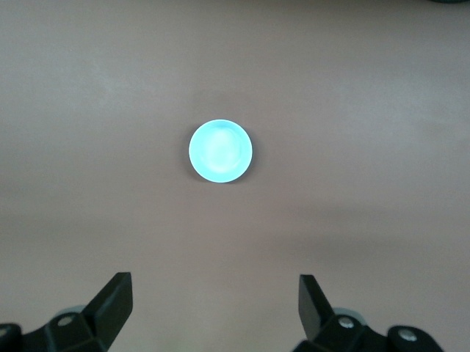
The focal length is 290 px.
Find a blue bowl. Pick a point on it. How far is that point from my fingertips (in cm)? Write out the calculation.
Where the fingertips would meet: pixel (218, 280), depth ≈ 16.4 cm
Blue bowl: pixel (221, 150), depth ≈ 56.8 cm
Forward = object depth − fingertip depth = 56.8 − 16.4 = 40.4 cm
Right of the fingertips ≈ -2.0 cm
Down from the fingertips ≈ -11.3 cm
Total distance = √(forward² + right² + down²) = √(40.4² + (-2.0)² + (-11.3)²) = 42.0 cm
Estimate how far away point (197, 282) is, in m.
0.619
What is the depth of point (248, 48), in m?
0.553
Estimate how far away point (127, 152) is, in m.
0.574
